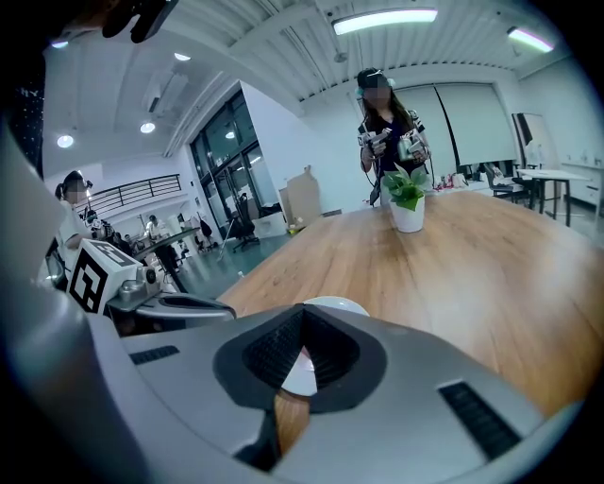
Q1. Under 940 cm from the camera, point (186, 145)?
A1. Yes

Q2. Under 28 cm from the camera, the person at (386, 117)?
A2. No

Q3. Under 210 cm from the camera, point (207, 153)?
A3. No

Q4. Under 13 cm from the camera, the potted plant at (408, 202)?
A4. No

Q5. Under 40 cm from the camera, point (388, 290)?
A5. Yes

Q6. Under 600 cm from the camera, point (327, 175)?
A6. Yes

